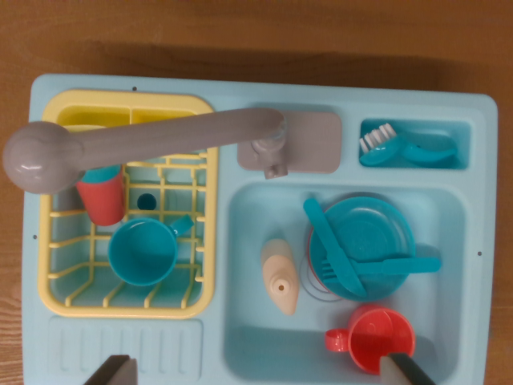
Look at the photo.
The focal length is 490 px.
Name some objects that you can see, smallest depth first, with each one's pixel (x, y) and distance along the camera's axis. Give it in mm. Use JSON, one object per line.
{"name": "gray toy faucet", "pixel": [42, 157], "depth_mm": 213}
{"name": "beige plastic bottle", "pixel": [280, 275], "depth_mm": 385}
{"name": "teal brush", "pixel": [381, 145], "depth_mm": 399}
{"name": "red cup", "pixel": [104, 201], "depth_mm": 426}
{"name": "yellow dish rack", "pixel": [76, 278], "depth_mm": 448}
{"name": "teal knife", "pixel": [344, 271], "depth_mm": 462}
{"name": "teal cup", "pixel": [143, 251], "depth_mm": 466}
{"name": "red cup", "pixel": [373, 332], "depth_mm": 468}
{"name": "teal plate", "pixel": [368, 229], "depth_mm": 469}
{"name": "blue toy sink", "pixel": [241, 337], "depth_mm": 471}

